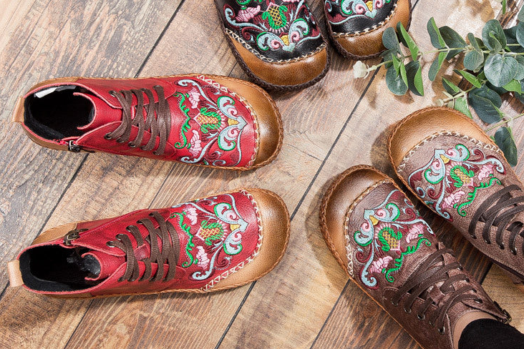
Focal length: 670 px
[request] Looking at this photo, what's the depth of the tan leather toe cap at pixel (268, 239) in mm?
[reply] 666
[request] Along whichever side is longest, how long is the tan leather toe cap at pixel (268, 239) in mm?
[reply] 95
